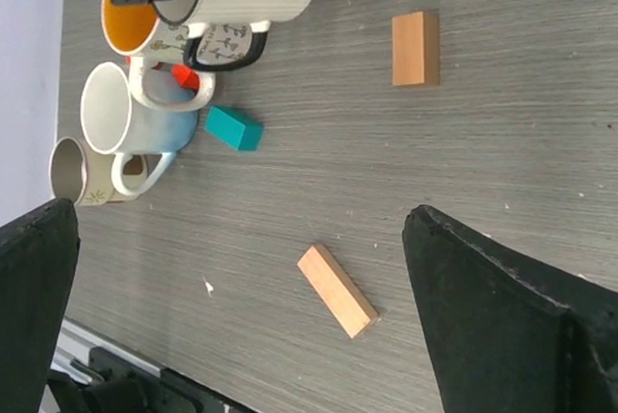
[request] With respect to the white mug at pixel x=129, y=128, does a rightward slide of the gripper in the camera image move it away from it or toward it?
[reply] Away from it
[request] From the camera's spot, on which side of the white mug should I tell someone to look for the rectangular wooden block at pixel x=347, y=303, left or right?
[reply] Right
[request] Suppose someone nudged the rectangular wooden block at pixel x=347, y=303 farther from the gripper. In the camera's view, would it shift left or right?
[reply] Right
